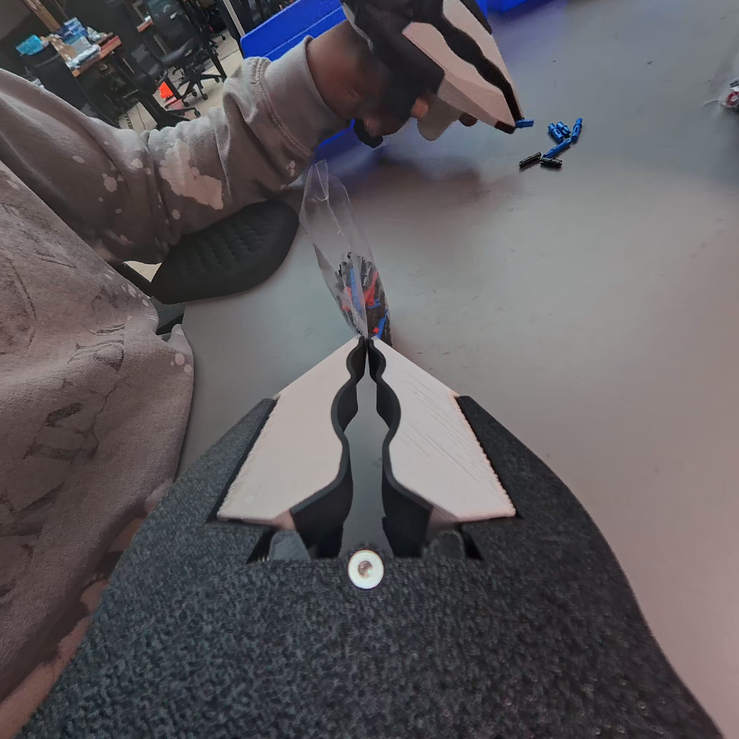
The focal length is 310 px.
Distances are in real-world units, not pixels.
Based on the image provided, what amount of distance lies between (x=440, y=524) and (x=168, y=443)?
8.77 inches

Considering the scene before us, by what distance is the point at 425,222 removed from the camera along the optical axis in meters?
0.265

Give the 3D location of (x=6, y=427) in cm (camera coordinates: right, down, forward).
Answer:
(-18.3, 2.9, 15.6)

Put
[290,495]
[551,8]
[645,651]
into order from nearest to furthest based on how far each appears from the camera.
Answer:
[645,651], [290,495], [551,8]

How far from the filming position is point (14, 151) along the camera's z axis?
0.248 m

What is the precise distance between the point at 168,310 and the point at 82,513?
0.747 ft

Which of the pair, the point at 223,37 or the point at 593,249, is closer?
the point at 593,249

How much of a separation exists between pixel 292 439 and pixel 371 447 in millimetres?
105

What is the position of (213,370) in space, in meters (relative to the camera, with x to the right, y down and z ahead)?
(-0.132, 0.001, 0.264)

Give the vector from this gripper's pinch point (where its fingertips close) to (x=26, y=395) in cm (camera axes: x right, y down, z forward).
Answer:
(-18.2, 2.8, 1.2)

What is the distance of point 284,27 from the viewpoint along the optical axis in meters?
0.432

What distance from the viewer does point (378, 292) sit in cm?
14.8

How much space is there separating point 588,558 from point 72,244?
14.02 inches

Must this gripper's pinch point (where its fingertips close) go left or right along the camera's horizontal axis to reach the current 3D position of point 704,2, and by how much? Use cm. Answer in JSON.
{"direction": "right", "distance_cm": 30.3}

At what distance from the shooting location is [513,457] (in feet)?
0.252

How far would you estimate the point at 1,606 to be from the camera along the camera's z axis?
14.9 centimetres

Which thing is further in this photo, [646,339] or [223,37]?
[223,37]

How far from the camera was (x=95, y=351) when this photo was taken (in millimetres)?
204

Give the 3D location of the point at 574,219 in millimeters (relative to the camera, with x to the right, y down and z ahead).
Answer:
(139, -102, 211)

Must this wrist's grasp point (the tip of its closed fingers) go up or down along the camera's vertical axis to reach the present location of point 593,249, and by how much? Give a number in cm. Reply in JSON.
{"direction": "up", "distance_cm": 6.1}

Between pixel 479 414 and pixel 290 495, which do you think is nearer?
pixel 290 495

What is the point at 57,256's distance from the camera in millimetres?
222

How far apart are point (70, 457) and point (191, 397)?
86 millimetres

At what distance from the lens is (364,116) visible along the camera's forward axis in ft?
0.966

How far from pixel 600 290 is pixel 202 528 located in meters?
0.217

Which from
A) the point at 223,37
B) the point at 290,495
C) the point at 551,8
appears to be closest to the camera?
the point at 290,495

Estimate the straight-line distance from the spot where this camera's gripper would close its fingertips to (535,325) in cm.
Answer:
10.3
